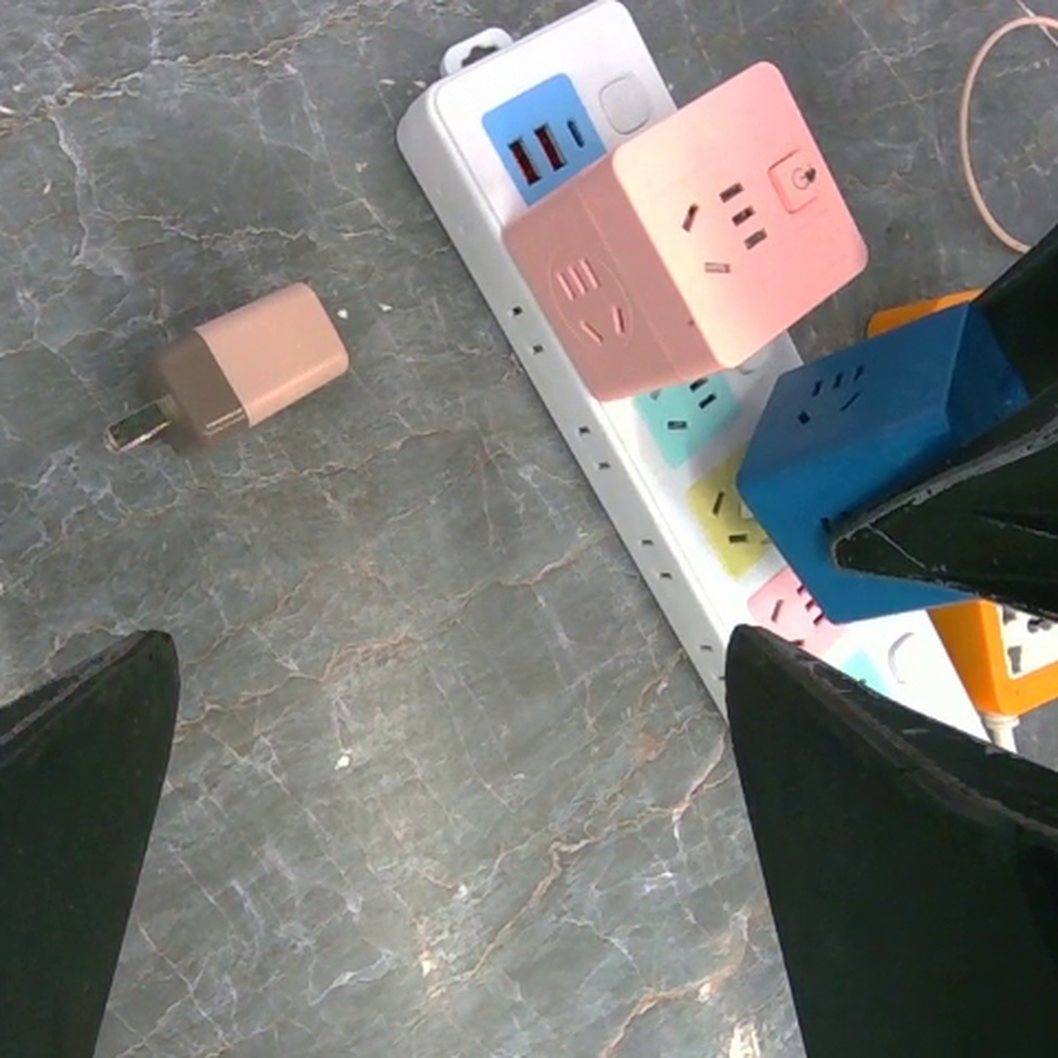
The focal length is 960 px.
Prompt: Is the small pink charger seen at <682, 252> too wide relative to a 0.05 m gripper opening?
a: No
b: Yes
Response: b

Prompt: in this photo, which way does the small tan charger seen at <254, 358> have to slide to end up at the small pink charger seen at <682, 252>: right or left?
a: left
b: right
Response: b

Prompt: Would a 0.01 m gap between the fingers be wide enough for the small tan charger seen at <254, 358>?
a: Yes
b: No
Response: b

